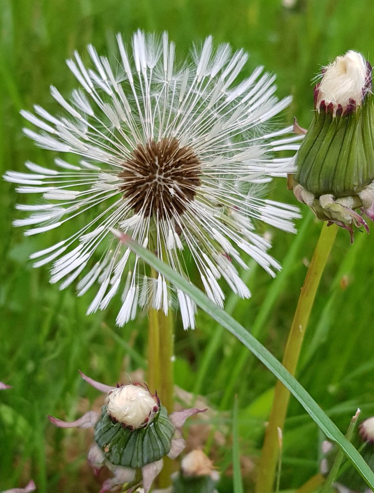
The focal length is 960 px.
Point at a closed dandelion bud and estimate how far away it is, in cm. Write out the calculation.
Location: (133, 428)
Edges: (124, 385), (142, 466)
Size in the image = sqrt((142 - 124)^2 + (466 - 385)^2) = 83 px
Actual size ≈ 1.2 cm
Distance from the camera = focal length * actual size / size in the image = 960 * 1.2 / 83 = 13.9 cm
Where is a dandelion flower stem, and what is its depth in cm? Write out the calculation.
Location: (162, 369)
Edges: (155, 272), (167, 486)
Size in the image = sqrt((167 - 155)^2 + (486 - 272)^2) = 214 px
Actual size ≈ 3.7 cm
Distance from the camera = focal length * actual size / size in the image = 960 * 3.7 / 214 = 16.6 cm
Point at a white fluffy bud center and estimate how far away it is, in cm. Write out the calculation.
Location: (343, 81)
Edges: (318, 111), (361, 54)
Size in the image = sqrt((361 - 318)^2 + (111 - 54)^2) = 71 px
Actual size ≈ 1.0 cm
Distance from the camera = focal length * actual size / size in the image = 960 * 1.0 / 71 = 13.5 cm
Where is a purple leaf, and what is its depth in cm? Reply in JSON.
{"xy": [78, 423], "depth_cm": 14.8}
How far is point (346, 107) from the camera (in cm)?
14.1
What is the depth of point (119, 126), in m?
0.172
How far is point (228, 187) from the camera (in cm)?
17.4
